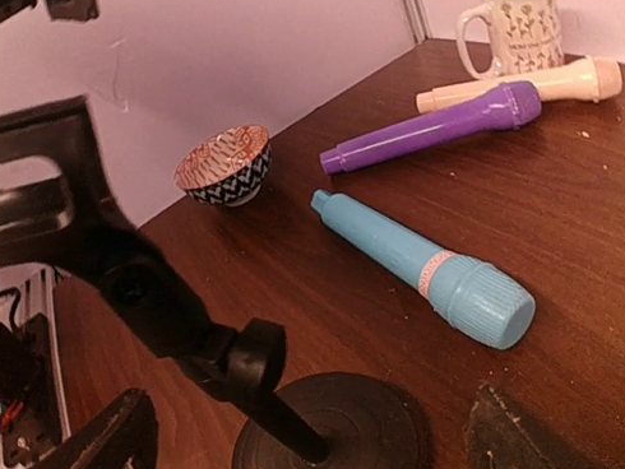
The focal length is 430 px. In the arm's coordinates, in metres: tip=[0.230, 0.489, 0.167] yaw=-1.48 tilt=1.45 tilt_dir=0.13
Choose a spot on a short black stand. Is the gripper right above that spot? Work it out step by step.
Short black stand: at (371, 425)
Going straight down, the gripper lands: below the picture
Offset right in the picture: about -0.015 m
Offset up in the picture: about 0.064 m
Picture right, in the arm's axes = (cos(yaw), sin(yaw)) = (cos(-1.48), sin(-1.48)) = (0.091, -0.996)
Picture up, in the arm's axes = (-sin(yaw), cos(yaw)) = (0.996, 0.091)
Move = offset right * picture right + offset up * picture up = -0.015 * (0.091, -0.996) + 0.064 * (0.996, 0.091) = (0.062, 0.021) m
New position = tip + move = (0.230, 0.489) + (0.062, 0.021) = (0.292, 0.510) m
Distance to move = sqrt(0.062^2 + 0.021^2) = 0.065 m
Lined up (within 0.02 m)? 0.065 >= 0.02, so no
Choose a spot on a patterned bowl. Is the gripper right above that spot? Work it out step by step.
Patterned bowl: at (227, 182)
Going straight down, the gripper lands: below the picture
Offset right in the picture: about -0.117 m
Offset up in the picture: about 0.315 m
Picture right, in the arm's axes = (cos(yaw), sin(yaw)) = (cos(-1.48), sin(-1.48)) = (0.091, -0.996)
Picture up, in the arm's axes = (-sin(yaw), cos(yaw)) = (0.996, 0.091)
Move = offset right * picture right + offset up * picture up = -0.117 * (0.091, -0.996) + 0.315 * (0.996, 0.091) = (0.303, 0.145) m
New position = tip + move = (0.230, 0.489) + (0.303, 0.145) = (0.533, 0.634) m
Distance to move = sqrt(0.303^2 + 0.145^2) = 0.336 m
Lined up (within 0.02 m)? 0.336 >= 0.02, so no
